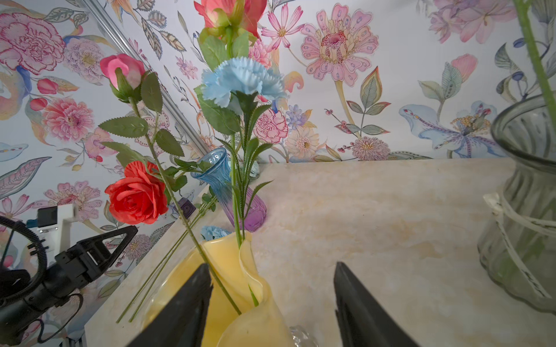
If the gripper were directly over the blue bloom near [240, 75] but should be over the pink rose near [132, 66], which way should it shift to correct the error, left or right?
left
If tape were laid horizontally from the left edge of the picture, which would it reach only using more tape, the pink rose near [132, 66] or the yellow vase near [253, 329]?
the yellow vase
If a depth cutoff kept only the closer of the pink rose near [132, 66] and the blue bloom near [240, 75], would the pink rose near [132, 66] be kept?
no
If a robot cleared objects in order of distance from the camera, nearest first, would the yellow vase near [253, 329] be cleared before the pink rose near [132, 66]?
yes
